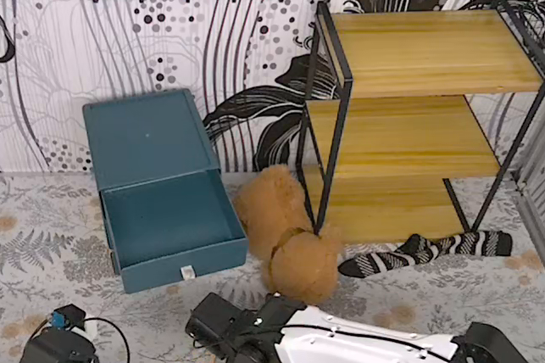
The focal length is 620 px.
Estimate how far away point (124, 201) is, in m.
0.982
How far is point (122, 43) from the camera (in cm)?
105.5
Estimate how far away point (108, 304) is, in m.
1.048
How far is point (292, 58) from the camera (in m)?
1.080
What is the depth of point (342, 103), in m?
0.872
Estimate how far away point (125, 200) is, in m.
0.985
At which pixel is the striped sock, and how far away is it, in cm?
(417, 248), 110.1 cm
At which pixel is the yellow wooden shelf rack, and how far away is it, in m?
(489, 58), 0.943 m
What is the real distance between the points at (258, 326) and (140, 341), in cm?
38.1
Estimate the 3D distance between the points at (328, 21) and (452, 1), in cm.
23.3
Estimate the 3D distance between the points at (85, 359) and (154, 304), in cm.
45.9
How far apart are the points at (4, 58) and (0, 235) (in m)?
0.317
